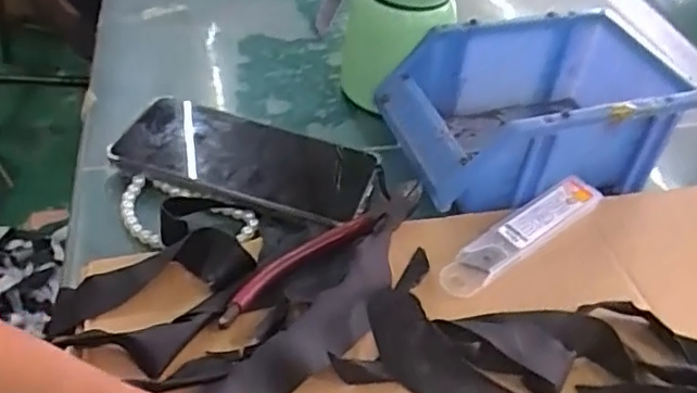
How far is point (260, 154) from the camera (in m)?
0.41
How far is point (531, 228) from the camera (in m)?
0.38
